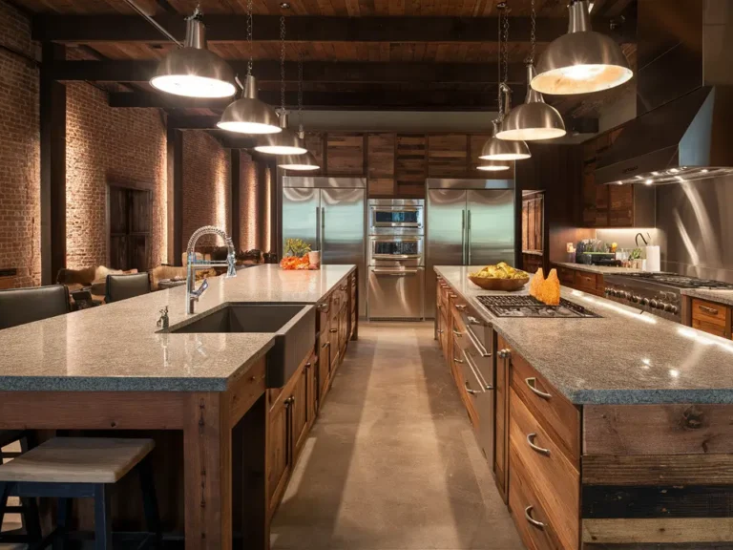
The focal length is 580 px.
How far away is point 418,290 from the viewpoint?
9.20 meters

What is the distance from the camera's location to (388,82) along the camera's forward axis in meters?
8.24

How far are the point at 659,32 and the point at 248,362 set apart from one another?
5.07m

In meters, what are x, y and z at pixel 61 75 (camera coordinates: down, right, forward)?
(-2.55, -3.89, 7.60)

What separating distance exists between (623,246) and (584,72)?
18.2 ft

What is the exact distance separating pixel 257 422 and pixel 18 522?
1.32 meters

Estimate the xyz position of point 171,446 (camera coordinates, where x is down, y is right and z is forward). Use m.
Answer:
(0.68, -0.77, 2.33)

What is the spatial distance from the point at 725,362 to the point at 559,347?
1.75 feet

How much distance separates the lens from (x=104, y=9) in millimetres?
6641

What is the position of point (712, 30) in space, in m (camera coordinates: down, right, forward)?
(-1.91, 2.70, 4.35)

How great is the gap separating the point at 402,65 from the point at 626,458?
744cm

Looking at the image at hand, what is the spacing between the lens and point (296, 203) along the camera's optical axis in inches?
361

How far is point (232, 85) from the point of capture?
3.09 meters

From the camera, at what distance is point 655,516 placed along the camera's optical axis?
1.52 meters

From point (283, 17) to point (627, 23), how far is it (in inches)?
147

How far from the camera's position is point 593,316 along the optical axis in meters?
2.87

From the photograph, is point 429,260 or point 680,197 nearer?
point 680,197

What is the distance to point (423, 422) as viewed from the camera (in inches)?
164

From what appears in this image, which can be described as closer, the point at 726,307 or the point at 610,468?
the point at 610,468

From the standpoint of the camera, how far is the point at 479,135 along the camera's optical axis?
9.05 m

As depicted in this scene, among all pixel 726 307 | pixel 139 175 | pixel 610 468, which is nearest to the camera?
pixel 610 468

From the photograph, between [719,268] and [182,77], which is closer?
[182,77]

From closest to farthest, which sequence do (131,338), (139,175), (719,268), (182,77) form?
(131,338), (182,77), (719,268), (139,175)
